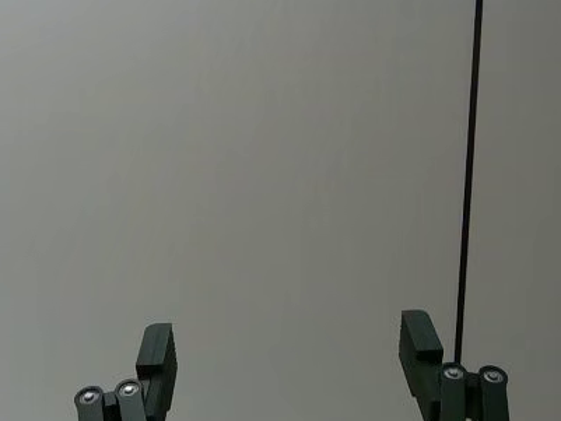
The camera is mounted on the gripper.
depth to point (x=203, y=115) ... 15 in
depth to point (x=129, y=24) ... 16 in
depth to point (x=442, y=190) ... 13 in
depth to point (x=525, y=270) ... 13 in
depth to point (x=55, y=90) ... 17 in
